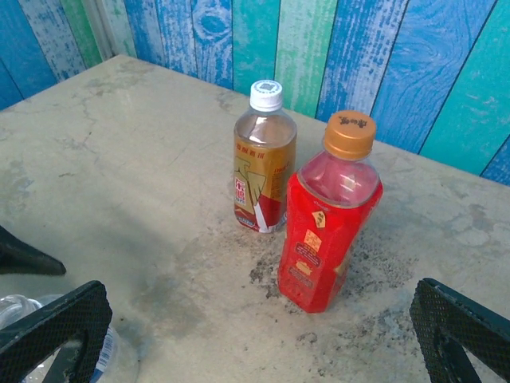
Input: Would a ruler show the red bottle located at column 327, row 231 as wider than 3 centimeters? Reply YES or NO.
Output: YES
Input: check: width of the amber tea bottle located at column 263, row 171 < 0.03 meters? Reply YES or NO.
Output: NO
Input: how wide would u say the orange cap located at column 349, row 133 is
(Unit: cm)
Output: 2.8 centimeters wide.
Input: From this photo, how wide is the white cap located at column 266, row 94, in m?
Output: 0.029 meters or so.
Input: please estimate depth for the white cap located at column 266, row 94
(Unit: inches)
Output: 11.0 inches from the camera.
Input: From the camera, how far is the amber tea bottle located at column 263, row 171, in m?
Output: It's 0.321 meters away.
